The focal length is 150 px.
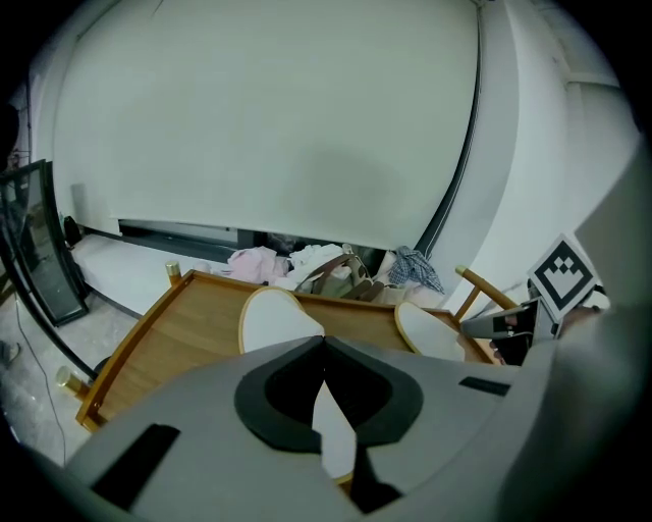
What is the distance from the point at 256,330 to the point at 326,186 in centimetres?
53.8

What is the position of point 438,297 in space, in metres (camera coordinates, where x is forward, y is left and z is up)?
(0.509, -0.453, -0.137)

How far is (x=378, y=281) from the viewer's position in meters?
0.49

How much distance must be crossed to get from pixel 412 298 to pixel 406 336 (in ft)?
1.36

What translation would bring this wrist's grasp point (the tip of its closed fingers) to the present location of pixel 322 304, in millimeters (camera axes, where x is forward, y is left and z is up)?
(173, 8, -26)

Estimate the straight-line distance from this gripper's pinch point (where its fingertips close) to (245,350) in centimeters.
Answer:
13.3

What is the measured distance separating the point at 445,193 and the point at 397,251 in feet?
1.29

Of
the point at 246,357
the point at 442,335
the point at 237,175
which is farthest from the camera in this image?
the point at 237,175

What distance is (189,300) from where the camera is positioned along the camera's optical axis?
7.98 inches

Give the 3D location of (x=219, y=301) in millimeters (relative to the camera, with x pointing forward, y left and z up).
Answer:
(224, 171, -65)

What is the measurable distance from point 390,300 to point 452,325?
8.60 inches

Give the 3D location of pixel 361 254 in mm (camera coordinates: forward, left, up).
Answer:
(996, -256, 52)

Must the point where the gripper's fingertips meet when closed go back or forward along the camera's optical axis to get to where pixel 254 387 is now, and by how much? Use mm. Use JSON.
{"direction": "back", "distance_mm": 62}

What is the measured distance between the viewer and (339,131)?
44.2 centimetres

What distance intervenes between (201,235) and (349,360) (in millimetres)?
1082

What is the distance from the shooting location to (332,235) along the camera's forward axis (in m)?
0.67

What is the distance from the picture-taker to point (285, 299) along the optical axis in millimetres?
250

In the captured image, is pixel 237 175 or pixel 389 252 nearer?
pixel 237 175

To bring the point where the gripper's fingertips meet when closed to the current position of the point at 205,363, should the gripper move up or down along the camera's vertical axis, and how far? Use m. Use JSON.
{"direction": "down", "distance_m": 0.070}

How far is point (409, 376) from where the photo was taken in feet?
0.17

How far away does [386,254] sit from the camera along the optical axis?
760mm

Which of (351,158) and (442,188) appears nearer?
(351,158)

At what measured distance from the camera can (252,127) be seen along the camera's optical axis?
0.40 metres

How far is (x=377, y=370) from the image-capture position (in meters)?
0.06

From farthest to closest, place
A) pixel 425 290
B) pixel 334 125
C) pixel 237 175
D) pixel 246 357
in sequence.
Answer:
1. pixel 425 290
2. pixel 237 175
3. pixel 334 125
4. pixel 246 357

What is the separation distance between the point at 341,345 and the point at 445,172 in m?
0.87

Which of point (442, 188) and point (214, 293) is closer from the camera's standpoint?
point (214, 293)
